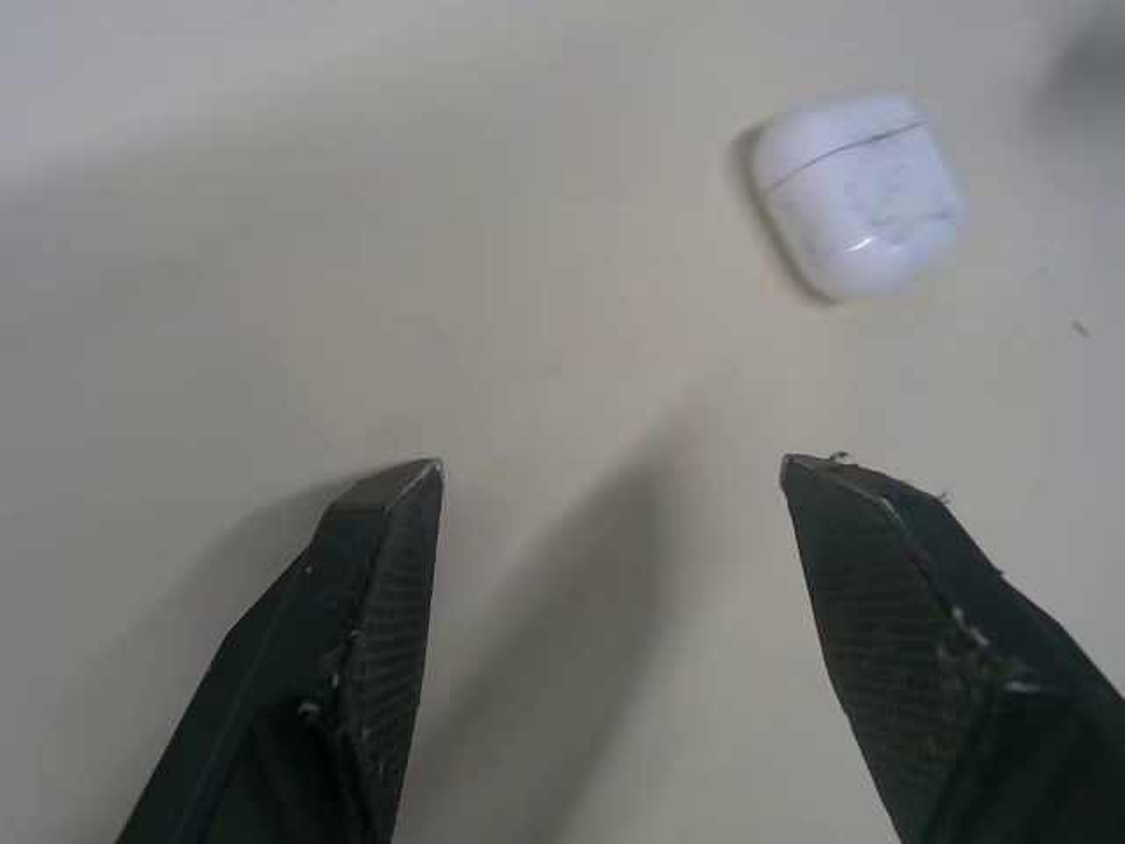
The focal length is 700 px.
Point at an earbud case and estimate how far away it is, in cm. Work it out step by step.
Location: (856, 190)
Edges: (815, 104), (900, 284)
Size in pixels = sqrt((900 - 815)**2 + (284 - 104)**2) = 199 px
Real size ~ 4.5 cm
Distance = focal length * real size / size in pixels = 700 * 4.5 / 199 = 15.8 cm
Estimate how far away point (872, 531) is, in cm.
7.5
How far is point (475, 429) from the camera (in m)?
0.107
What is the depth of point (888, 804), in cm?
7.4
